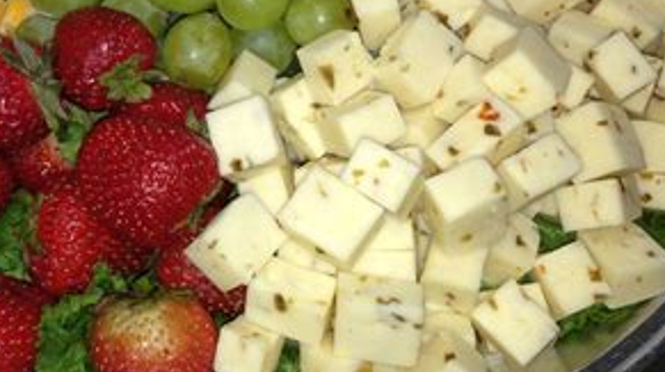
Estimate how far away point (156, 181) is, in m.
0.272
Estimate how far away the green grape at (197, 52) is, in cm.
29.9
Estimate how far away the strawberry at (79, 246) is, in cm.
27.9
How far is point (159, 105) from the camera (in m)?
0.289
